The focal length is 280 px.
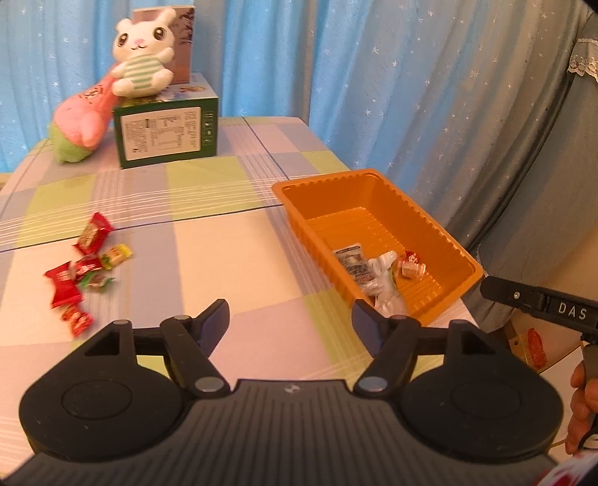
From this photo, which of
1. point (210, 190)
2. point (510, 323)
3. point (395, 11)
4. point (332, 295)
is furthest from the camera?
point (510, 323)

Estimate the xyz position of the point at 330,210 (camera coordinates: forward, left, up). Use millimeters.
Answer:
(469, -66, 44)

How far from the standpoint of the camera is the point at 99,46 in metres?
0.556

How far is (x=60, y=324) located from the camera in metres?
0.241

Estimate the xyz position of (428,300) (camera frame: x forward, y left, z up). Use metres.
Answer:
(0.367, -0.200, -0.094)

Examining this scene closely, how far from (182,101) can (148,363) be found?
0.429 meters

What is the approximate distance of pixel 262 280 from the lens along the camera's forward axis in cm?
35.6

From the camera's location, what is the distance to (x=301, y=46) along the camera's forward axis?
634mm

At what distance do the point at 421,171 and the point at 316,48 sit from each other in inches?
25.76

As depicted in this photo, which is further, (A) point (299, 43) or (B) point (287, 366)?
(A) point (299, 43)

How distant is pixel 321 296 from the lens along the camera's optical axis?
0.352 m

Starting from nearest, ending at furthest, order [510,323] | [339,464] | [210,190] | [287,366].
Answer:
1. [339,464]
2. [287,366]
3. [210,190]
4. [510,323]

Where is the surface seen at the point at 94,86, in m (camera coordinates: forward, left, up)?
(0.450, 0.448, 0.341)

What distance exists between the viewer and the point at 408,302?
363 millimetres

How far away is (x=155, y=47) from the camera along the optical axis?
37.9 centimetres

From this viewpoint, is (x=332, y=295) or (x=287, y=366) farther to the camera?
(x=332, y=295)

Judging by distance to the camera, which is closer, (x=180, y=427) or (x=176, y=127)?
(x=180, y=427)

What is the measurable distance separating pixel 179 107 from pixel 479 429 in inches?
21.58

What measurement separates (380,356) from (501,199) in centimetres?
135.8

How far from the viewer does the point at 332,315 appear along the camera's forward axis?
334 millimetres

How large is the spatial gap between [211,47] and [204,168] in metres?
0.375

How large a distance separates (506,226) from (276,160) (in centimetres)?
102.8

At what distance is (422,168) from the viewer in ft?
3.386
